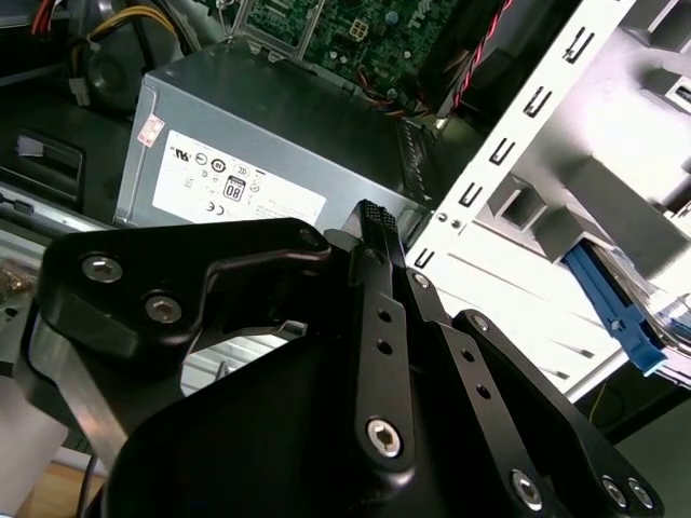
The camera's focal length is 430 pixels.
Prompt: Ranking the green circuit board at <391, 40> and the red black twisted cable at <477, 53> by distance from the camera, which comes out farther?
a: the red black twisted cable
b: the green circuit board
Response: b

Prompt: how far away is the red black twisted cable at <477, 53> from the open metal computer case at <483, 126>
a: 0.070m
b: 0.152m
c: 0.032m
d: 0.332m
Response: c

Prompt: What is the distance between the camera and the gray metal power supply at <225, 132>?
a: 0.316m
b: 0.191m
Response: b

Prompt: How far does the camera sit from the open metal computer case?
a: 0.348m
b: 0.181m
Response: b

